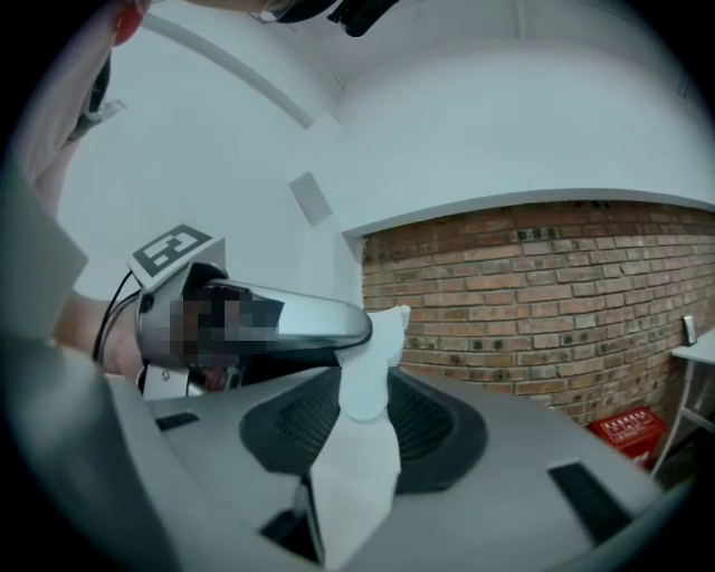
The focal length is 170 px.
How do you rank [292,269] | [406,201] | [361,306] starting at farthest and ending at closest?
[361,306] → [292,269] → [406,201]

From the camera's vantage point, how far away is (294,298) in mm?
96

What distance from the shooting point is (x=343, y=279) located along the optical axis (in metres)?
0.761

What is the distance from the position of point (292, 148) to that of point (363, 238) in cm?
64.6

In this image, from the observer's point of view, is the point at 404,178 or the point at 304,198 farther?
the point at 304,198

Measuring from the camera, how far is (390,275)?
2.585ft

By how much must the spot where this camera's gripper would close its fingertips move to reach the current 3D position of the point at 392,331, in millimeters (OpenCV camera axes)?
(26, -22, 4)

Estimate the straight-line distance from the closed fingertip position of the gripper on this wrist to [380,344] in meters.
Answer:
0.022

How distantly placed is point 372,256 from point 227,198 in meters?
0.677

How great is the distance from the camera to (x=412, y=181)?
606mm

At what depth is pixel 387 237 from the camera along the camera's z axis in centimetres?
81.9

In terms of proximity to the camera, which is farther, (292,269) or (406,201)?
(292,269)

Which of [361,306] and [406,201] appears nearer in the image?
[406,201]

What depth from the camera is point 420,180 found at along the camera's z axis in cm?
58.9

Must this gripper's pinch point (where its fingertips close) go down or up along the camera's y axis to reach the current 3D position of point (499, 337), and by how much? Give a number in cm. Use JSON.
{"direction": "down", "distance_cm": 14.7}

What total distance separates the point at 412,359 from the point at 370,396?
67.4 centimetres

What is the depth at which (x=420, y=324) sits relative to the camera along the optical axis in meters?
0.687

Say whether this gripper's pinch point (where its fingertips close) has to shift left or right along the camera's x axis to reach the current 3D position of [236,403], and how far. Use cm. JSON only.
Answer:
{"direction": "left", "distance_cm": 4.4}

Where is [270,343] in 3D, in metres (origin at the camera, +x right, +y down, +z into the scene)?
(-0.051, 0.032, 0.083)

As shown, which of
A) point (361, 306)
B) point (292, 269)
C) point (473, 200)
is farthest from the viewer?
point (361, 306)

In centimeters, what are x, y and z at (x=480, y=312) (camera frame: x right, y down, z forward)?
(44.9, 10.5, 57.0)

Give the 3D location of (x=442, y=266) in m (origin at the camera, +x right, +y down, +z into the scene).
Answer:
(0.329, -0.078, 0.667)

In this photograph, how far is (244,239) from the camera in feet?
1.725

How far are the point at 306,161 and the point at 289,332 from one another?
87.9cm

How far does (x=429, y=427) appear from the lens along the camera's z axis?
6.4 cm

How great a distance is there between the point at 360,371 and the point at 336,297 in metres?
0.624

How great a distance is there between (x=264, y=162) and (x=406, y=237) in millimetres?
742
